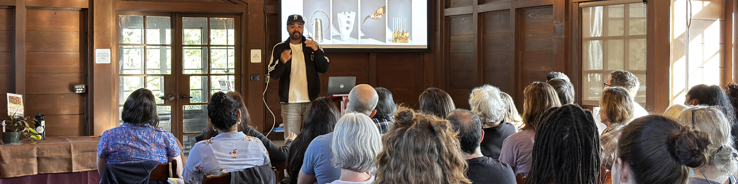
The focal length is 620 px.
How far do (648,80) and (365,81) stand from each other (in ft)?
10.1

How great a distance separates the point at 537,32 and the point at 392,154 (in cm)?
510

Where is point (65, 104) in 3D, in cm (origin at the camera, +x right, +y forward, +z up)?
(-297, 607, -13)

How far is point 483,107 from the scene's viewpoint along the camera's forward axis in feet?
10.9

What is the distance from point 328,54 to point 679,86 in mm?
3571

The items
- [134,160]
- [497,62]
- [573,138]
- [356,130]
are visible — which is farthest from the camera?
[497,62]

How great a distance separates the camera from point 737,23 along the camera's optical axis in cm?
557

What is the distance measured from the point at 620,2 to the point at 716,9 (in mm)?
870

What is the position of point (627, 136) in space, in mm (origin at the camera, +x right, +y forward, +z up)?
(567, 1354, -99)

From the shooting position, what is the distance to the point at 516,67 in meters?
6.52

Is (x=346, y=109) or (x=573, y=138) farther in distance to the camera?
(x=346, y=109)

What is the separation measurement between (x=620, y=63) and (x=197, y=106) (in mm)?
4267

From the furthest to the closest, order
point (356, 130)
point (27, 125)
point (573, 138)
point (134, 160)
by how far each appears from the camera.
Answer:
point (27, 125) > point (134, 160) > point (356, 130) > point (573, 138)

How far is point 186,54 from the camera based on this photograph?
650 cm

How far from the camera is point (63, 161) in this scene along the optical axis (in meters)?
4.51

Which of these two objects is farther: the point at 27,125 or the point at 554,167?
the point at 27,125

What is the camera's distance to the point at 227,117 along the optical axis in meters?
2.96

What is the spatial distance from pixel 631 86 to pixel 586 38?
131 cm

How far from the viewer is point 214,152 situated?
2813 mm

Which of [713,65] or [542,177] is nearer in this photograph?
[542,177]

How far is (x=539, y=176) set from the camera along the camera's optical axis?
5.00 feet

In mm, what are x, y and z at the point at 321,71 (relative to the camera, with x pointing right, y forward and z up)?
(-430, 5636, 187)

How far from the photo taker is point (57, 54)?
235 inches
